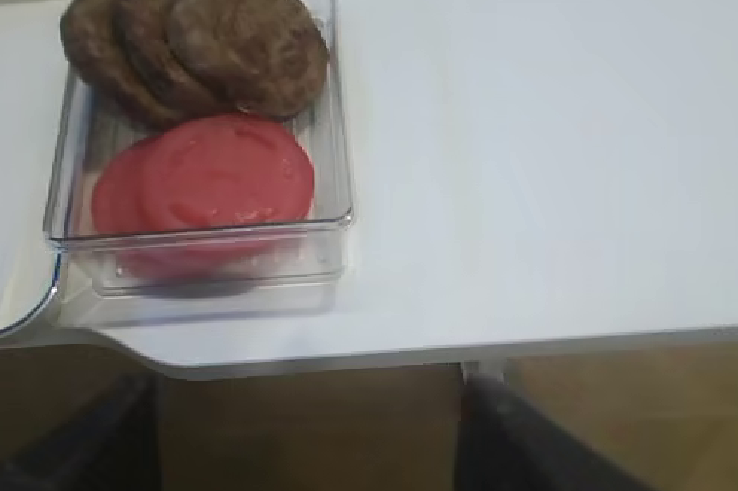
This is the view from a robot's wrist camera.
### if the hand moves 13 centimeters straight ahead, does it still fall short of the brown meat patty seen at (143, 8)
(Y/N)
Y.

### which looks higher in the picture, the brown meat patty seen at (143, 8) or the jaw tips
The brown meat patty seen at (143, 8).

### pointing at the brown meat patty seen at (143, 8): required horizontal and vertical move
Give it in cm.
7.8 centimeters to the left, 6.0 centimeters up.

